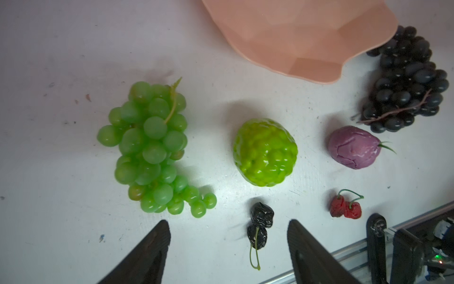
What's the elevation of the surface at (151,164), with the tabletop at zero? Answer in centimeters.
About 6.5 centimeters.
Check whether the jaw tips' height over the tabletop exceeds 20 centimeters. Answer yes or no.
No.
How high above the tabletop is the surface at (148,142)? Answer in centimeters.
About 6.6 centimeters.
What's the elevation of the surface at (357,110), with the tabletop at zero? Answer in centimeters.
About 0.0 centimeters.
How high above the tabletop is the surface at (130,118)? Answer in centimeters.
About 5.7 centimeters.
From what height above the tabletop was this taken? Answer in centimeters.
About 21.0 centimeters.
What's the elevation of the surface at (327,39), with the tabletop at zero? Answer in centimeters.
About 2.7 centimeters.
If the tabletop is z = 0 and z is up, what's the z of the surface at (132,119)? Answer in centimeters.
About 5.6 centimeters.
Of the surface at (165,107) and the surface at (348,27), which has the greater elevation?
The surface at (165,107).
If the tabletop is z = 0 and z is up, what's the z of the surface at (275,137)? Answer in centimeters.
About 6.4 centimeters.
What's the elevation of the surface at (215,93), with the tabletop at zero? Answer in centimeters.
About 0.0 centimeters.
